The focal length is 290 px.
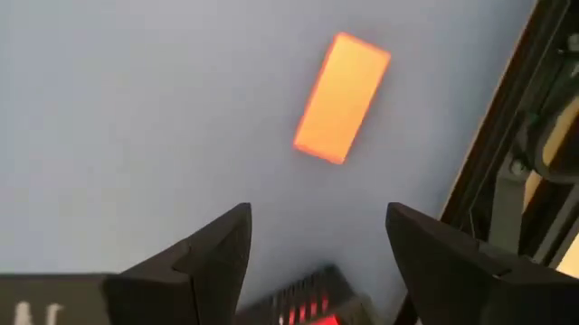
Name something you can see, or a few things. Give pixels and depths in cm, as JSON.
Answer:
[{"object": "orange block", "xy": [341, 97], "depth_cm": 15.2}]

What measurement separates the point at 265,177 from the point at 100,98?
0.103m

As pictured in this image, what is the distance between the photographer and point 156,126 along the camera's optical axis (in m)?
0.169

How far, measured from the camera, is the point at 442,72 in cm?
16.3

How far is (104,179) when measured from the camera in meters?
0.178

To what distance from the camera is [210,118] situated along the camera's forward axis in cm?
16.8

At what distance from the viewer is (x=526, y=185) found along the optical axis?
0.160 metres

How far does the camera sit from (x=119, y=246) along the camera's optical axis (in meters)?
0.194

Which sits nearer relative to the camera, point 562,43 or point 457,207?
point 562,43

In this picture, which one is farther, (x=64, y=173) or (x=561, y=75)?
(x=64, y=173)

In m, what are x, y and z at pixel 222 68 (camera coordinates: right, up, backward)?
(-0.037, 0.052, -0.159)

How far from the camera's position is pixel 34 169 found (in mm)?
175

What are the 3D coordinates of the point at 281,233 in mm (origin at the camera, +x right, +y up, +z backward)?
(-6, -46, -193)

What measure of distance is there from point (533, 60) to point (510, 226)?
9.0 centimetres

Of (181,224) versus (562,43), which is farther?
(181,224)

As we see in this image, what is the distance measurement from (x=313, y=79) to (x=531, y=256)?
0.166m

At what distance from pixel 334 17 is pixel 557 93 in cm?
11.8

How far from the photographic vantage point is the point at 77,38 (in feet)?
0.501
